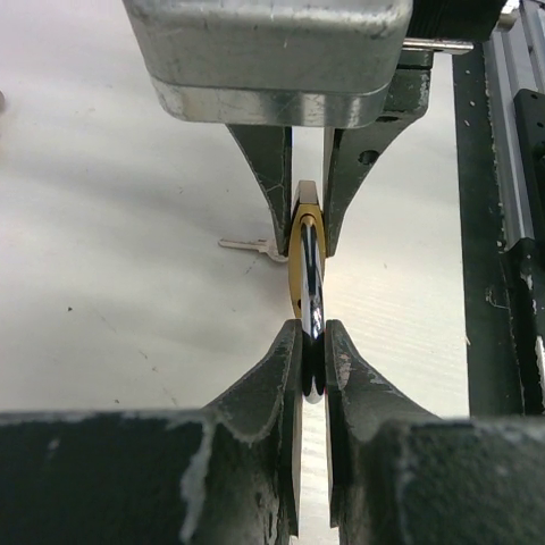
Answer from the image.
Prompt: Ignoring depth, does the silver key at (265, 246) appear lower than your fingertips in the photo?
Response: no

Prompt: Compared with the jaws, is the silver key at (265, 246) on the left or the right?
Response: left

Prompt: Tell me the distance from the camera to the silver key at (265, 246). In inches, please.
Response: 10.0

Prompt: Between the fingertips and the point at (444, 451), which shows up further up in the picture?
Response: the fingertips

